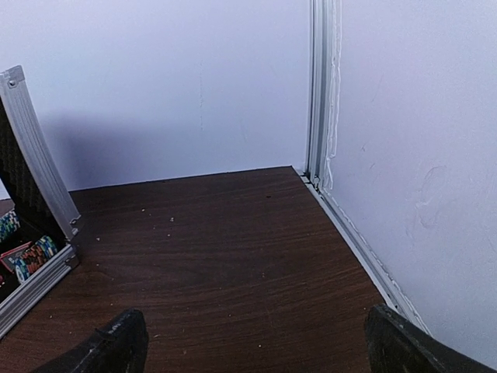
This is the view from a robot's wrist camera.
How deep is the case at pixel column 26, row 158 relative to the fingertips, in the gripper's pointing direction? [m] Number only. 0.132
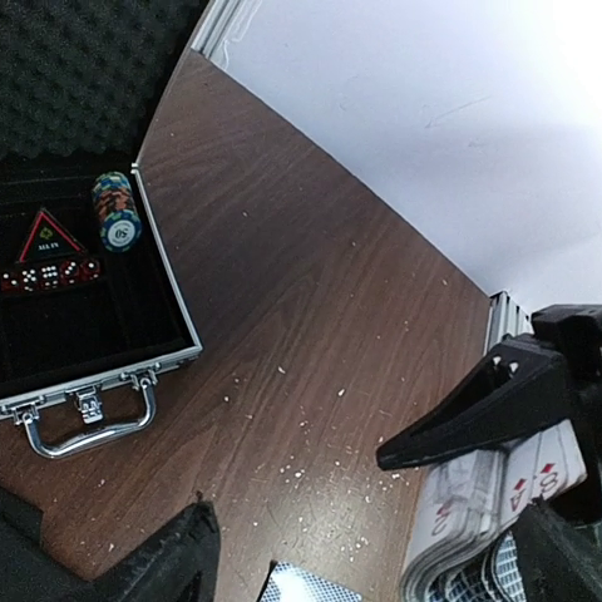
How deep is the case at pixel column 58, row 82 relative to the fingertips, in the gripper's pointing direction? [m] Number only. 0.221
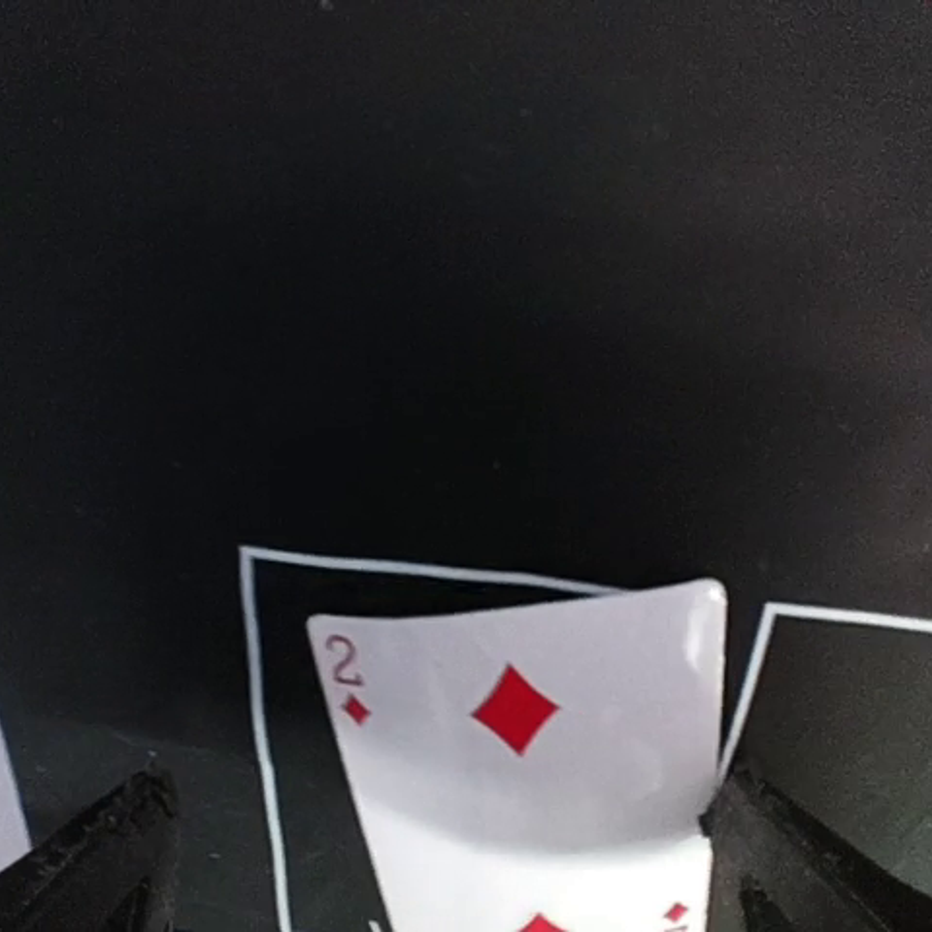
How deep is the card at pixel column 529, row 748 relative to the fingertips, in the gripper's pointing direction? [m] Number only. 0.005
